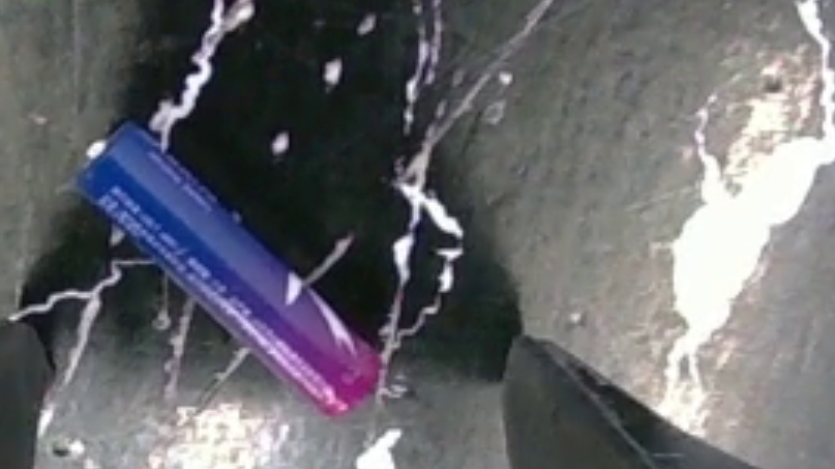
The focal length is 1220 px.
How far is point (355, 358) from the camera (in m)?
0.145
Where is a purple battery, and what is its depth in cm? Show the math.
Pixel: (156, 203)
Edges: (102, 150), (362, 399)
Apparent span = √((362 - 102)² + (399 - 150)²) = 360 px
Real span ≈ 4.2 cm
Distance from the camera = focal length · real span / apparent span = 1220 · 4.2 / 360 = 14.2 cm
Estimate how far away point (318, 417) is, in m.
0.157
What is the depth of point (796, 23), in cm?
14.0
